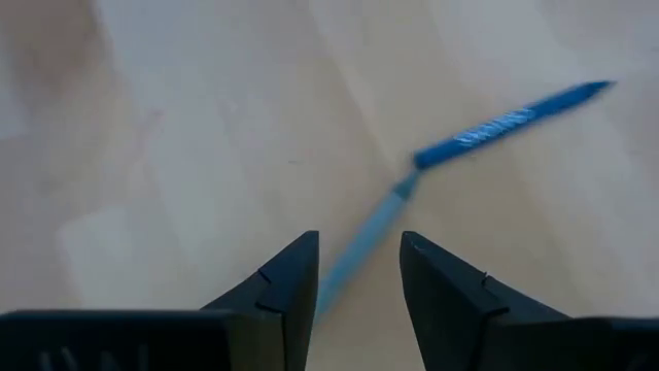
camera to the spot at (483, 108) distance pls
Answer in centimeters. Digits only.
14.5
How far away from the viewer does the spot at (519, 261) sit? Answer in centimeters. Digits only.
13.2
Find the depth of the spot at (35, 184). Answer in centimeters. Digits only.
14.8
